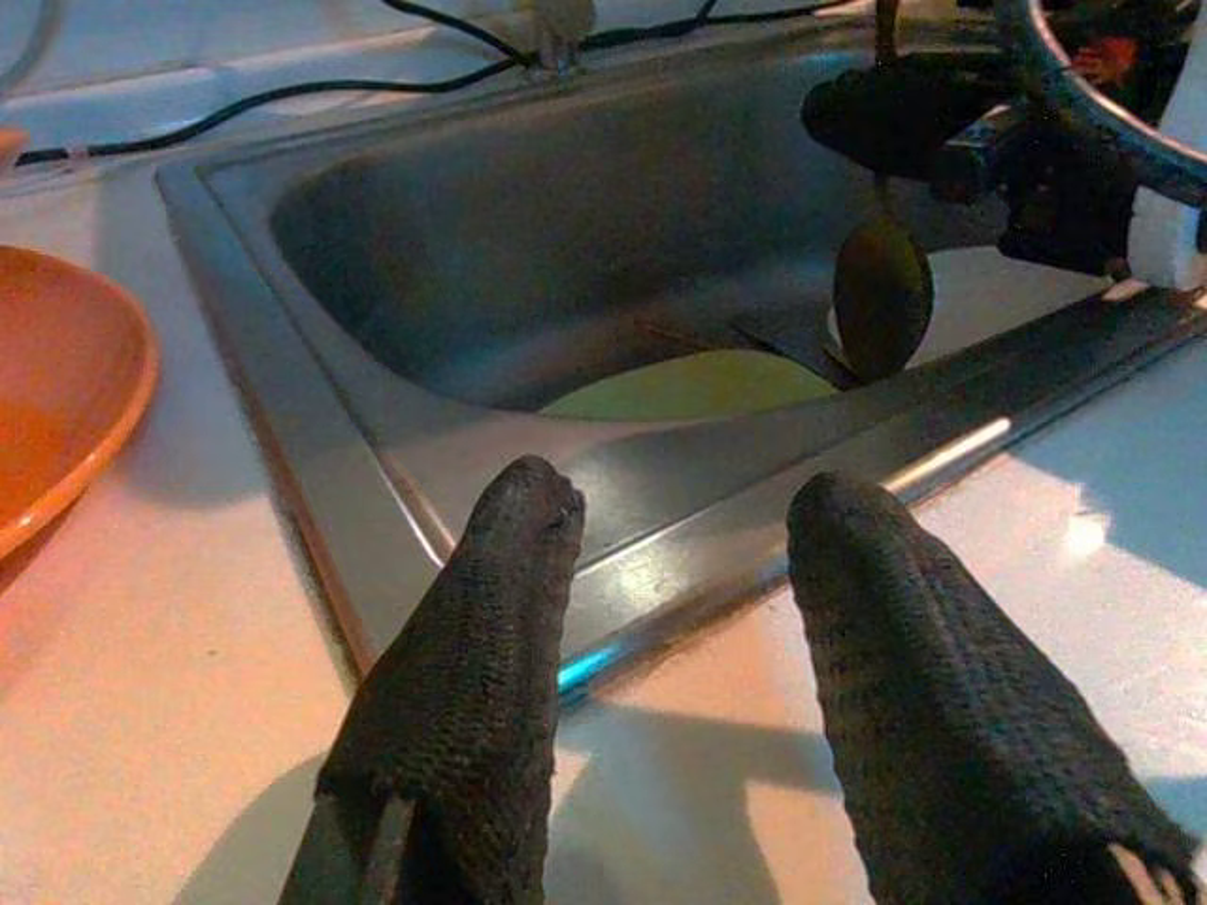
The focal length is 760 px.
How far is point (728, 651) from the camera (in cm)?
12.7
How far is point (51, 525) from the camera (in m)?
0.169
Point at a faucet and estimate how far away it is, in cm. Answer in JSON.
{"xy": [559, 29], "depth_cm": 45.6}
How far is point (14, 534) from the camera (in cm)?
14.4
